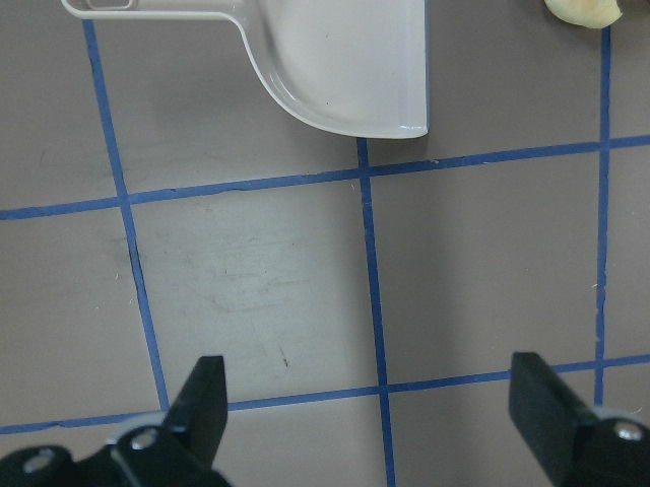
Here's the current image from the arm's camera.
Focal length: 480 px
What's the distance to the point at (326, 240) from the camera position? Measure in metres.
0.481 m
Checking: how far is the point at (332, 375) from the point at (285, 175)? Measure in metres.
0.221 m
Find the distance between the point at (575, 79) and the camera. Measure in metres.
0.455 m
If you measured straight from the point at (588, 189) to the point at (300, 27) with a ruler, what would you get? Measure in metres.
0.325 m
